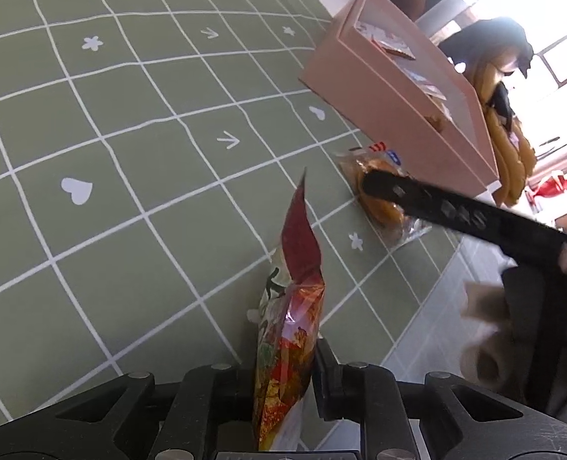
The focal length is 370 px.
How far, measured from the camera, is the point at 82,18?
0.19m

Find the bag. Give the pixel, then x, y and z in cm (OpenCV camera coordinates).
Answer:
(288,323), at (0.1, 2.8, 11.0)

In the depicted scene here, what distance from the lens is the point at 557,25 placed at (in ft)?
9.72

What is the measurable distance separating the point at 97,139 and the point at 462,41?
2.11m

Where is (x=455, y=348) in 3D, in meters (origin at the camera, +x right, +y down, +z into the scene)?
(0.143, 0.096, 0.279)

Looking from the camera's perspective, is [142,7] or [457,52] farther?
[457,52]

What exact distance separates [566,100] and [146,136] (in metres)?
4.87

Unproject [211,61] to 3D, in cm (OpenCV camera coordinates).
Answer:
(-5.0, -12.0, 24.5)

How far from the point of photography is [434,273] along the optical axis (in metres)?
0.30

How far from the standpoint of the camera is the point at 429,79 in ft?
1.44

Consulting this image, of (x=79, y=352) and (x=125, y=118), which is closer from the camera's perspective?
(x=79, y=352)

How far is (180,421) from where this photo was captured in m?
0.07

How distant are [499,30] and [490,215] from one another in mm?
1976

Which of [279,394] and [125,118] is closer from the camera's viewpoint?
[279,394]

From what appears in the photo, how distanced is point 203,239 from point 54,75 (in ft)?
0.42

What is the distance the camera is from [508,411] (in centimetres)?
6.9

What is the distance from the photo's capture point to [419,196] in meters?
0.20

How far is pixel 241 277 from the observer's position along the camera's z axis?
0.19 meters
